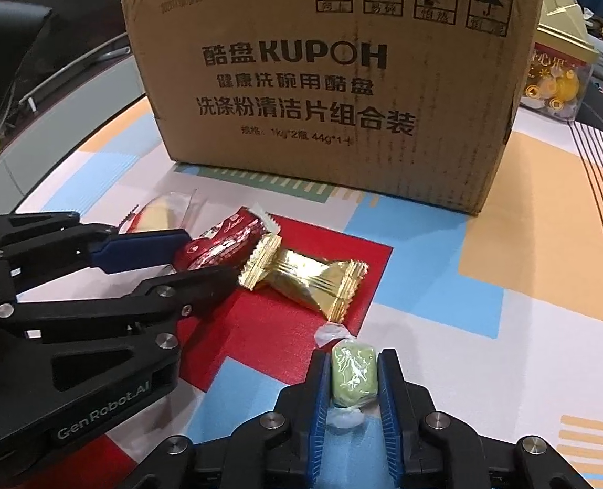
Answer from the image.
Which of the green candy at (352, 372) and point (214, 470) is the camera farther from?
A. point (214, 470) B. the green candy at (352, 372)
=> B.
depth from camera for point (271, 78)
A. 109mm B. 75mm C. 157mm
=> C.
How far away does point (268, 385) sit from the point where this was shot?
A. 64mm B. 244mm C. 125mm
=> C.
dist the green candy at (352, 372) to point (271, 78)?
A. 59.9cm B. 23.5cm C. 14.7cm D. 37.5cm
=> C.
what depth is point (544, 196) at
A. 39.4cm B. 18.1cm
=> B.
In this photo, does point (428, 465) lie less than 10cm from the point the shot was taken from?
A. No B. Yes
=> B.
